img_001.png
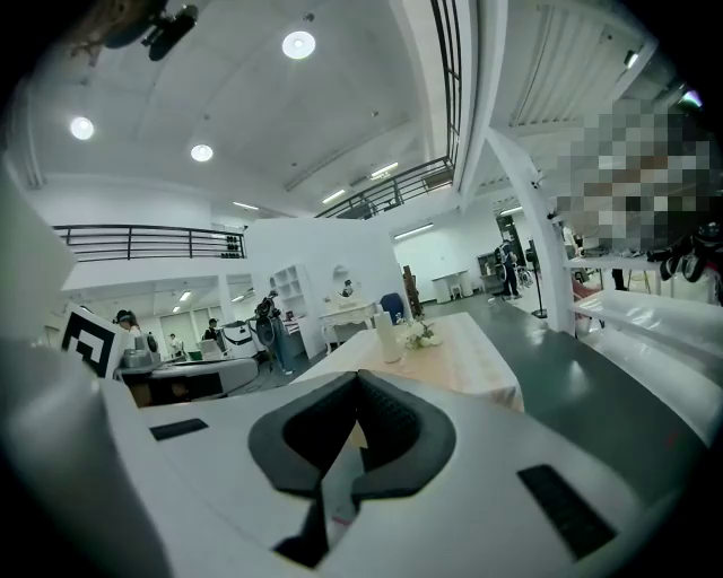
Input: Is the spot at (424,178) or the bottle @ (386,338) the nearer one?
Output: bottle @ (386,338)
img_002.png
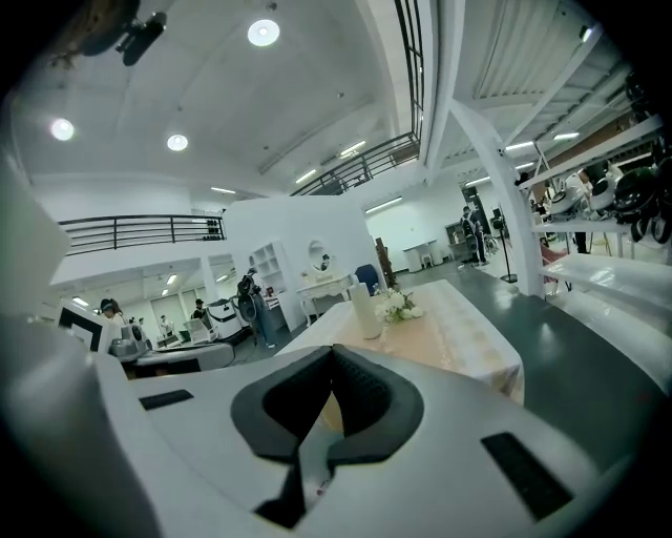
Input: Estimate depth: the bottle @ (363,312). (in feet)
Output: 1.6
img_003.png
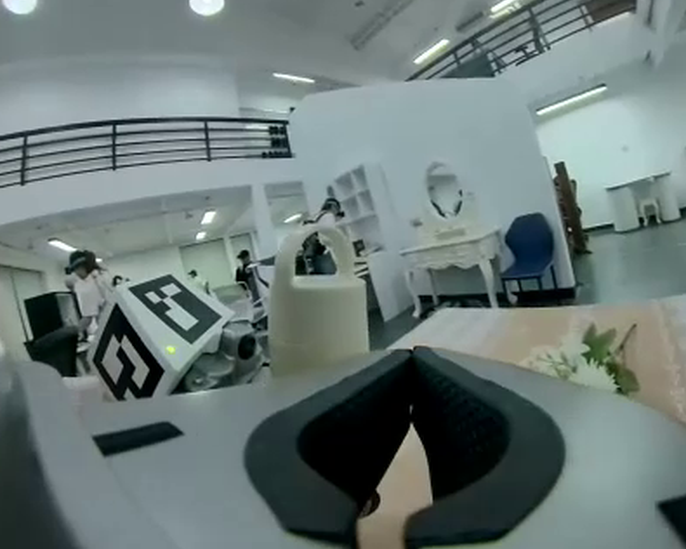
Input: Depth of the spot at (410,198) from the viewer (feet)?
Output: 9.2
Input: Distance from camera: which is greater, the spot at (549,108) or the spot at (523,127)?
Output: spot at (549,108)
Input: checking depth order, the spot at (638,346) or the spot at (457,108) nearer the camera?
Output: spot at (638,346)
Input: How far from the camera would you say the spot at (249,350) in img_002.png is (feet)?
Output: 8.2
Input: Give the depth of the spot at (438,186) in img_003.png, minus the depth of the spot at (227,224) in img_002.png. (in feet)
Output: -5.2
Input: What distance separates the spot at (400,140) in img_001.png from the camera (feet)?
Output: 17.0
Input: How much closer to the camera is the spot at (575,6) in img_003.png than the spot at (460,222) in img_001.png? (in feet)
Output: 10.0
